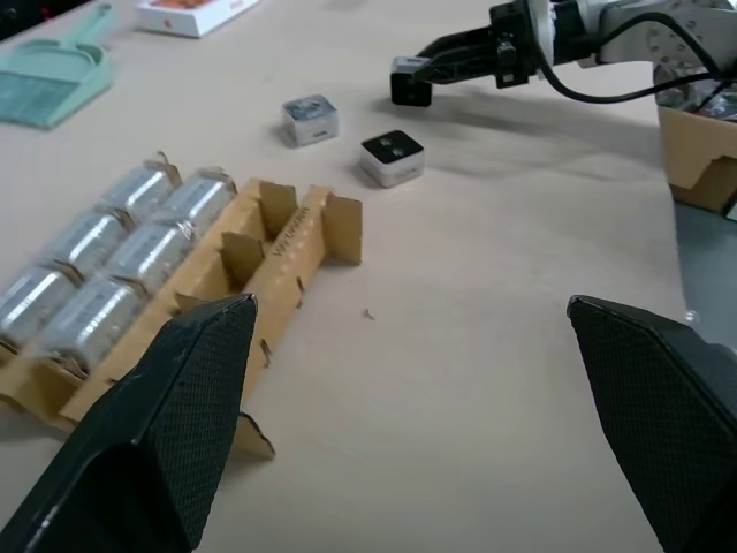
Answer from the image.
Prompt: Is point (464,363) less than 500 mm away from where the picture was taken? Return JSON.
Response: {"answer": true}

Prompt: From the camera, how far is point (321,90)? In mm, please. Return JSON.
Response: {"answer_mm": 453}

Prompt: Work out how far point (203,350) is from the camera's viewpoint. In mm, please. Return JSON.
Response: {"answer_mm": 73}

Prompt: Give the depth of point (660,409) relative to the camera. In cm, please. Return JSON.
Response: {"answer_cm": 7.0}

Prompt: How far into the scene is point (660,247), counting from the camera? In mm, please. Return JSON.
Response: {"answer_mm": 299}

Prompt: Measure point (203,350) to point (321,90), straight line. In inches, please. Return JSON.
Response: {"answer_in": 16.9}

